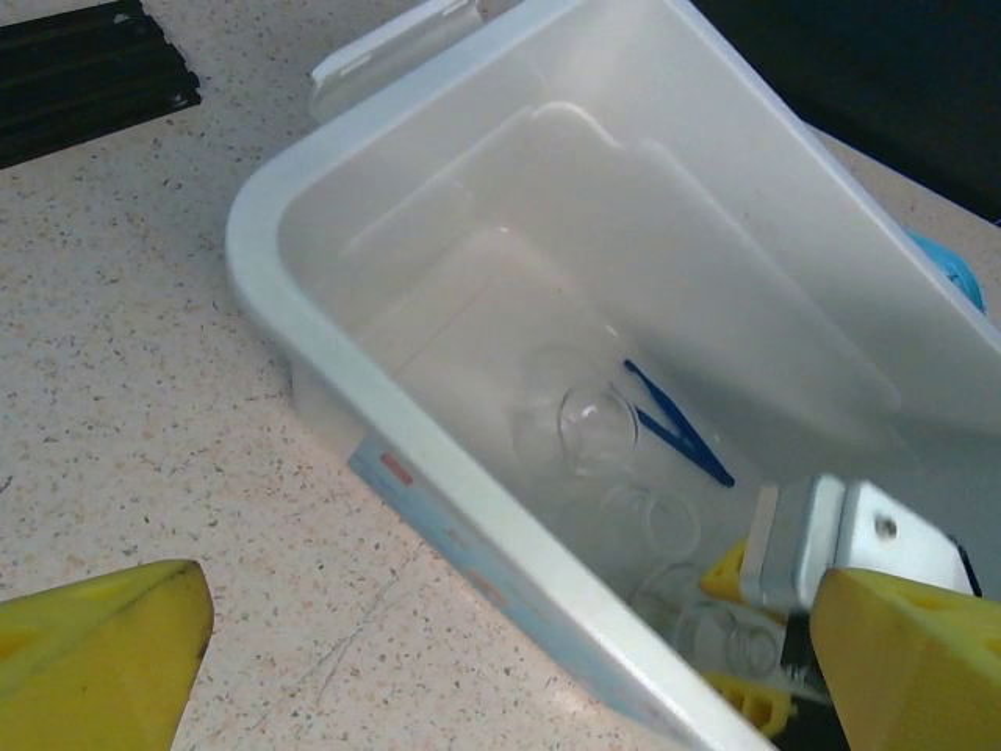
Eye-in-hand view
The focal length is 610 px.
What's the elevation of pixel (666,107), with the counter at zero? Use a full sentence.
Measured up from the counter, pixel (666,107) is at 138 mm.
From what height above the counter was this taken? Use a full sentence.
The lens's height over the counter is 326 mm.
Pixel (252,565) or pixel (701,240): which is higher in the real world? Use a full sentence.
Of pixel (252,565) and pixel (701,240), pixel (701,240) is higher.
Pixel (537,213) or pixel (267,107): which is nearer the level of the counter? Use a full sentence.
The one that's lower is pixel (267,107).
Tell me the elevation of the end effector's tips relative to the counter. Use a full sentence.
The tool tip's height over the counter is 234 mm.
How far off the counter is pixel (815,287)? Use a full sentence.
Relative to the counter, the height of pixel (815,287) is 128 mm.
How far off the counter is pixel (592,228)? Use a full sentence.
Relative to the counter, the height of pixel (592,228) is 50 mm.
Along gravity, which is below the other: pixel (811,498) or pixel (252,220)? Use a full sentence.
The one that's lower is pixel (252,220).
